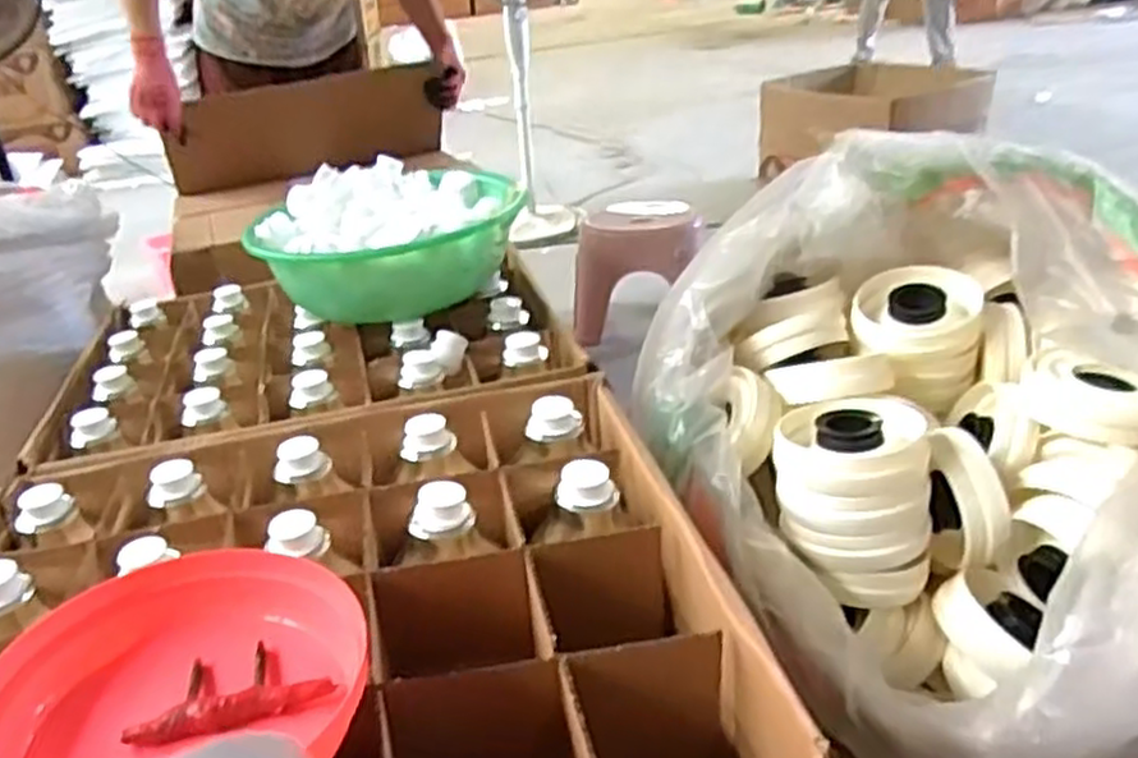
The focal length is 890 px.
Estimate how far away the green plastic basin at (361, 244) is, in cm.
116.9
